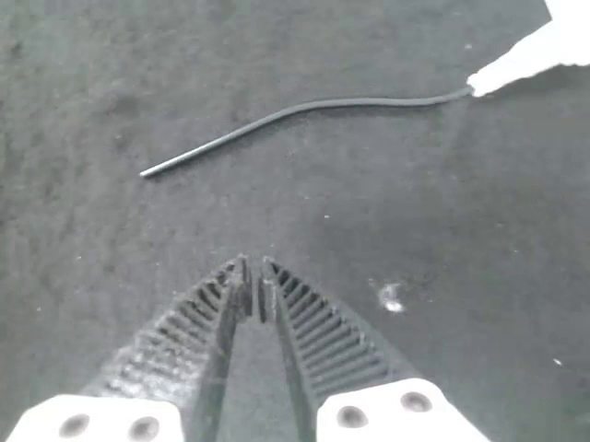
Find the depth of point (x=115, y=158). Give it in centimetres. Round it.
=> approximately 16 centimetres
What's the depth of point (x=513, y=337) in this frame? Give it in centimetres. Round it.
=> approximately 15 centimetres
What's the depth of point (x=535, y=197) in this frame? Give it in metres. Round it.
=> approximately 0.15 metres
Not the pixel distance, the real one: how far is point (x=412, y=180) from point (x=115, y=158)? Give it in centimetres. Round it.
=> approximately 11 centimetres
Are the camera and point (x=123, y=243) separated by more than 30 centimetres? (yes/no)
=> no
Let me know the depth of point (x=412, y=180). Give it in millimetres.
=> approximately 153 millimetres
